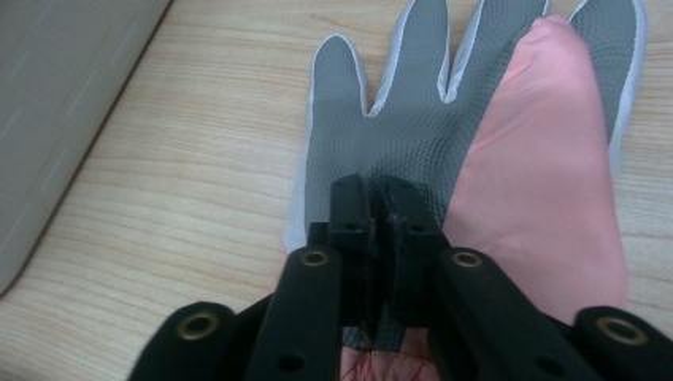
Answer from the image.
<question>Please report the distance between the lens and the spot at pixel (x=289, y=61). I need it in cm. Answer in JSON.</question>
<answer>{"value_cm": 18.2}</answer>
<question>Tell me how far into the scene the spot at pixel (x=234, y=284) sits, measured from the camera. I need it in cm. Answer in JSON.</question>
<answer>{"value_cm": 14.0}</answer>
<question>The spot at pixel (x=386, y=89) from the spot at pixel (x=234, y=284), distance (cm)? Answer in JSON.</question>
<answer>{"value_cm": 9.7}</answer>
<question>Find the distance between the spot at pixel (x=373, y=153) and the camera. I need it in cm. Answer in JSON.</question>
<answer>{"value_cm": 10.8}</answer>
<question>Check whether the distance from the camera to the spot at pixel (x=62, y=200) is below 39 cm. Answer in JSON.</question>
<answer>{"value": true}</answer>
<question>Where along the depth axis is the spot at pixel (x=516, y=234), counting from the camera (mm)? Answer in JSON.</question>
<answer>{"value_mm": 93}</answer>
